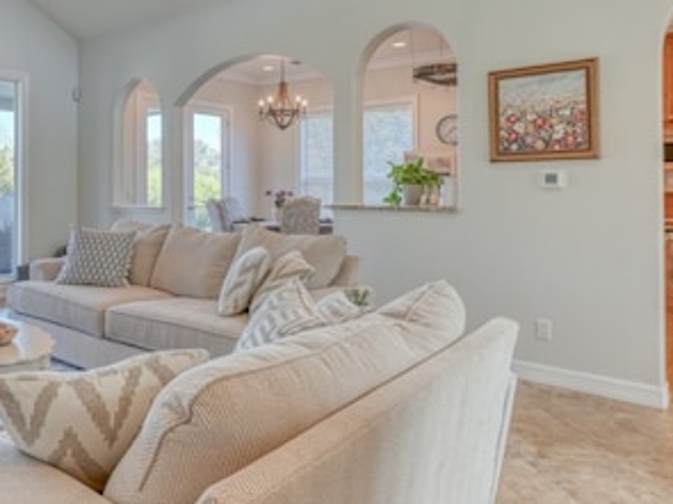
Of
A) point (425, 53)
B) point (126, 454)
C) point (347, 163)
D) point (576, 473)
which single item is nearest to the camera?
point (126, 454)

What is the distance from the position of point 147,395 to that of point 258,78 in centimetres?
896

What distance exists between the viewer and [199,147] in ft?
30.7

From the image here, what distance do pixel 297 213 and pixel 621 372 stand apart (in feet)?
10.4

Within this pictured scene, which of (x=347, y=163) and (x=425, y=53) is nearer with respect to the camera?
(x=347, y=163)

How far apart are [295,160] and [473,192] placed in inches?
224

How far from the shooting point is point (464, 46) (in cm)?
451

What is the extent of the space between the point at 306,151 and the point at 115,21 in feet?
13.6

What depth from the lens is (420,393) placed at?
148 centimetres

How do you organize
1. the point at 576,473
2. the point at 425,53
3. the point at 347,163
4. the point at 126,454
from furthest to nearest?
the point at 425,53 > the point at 347,163 > the point at 576,473 > the point at 126,454

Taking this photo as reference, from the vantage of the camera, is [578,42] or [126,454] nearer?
[126,454]

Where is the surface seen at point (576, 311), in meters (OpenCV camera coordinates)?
(1.36, 0.32, 4.36)

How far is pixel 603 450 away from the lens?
3480 mm

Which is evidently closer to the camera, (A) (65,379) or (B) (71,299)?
(A) (65,379)

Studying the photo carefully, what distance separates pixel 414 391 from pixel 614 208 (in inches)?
122

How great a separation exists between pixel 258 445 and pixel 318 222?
5.38 m

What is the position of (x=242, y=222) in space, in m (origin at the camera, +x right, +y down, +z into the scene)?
(-1.20, -0.38, 8.13)

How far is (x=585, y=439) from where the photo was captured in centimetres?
361

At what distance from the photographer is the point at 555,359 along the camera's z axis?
4.46 meters

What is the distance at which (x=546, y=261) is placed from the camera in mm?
4409

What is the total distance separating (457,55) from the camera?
179 inches

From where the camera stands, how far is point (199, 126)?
30.6 feet

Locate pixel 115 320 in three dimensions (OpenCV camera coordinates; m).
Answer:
(-1.35, 0.42, 3.86)
